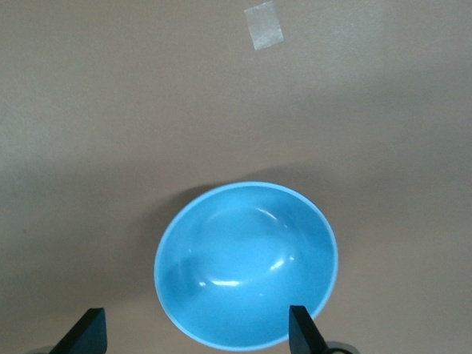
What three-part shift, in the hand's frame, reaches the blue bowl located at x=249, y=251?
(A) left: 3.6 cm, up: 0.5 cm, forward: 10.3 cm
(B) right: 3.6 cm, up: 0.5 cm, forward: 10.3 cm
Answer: B
